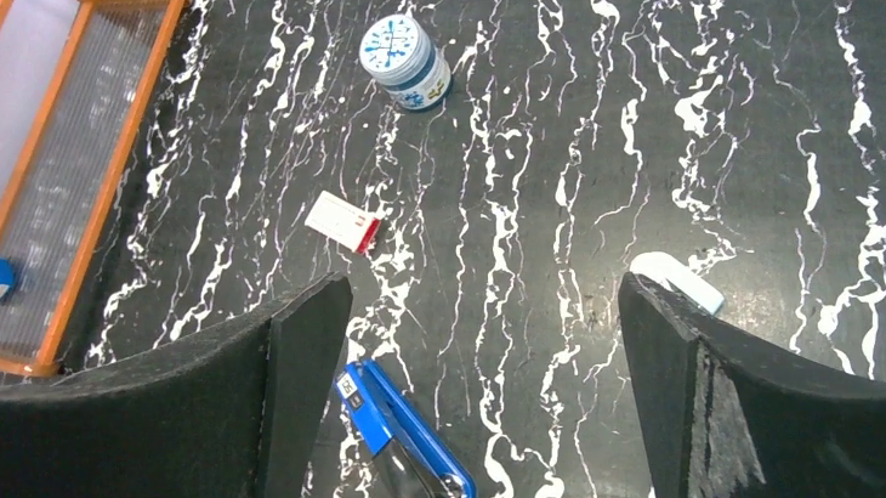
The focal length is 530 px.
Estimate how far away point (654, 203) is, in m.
0.437
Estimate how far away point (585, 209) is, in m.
0.454
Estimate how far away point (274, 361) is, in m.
0.103
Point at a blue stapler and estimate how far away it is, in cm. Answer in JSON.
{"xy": [426, 480], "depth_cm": 40.0}
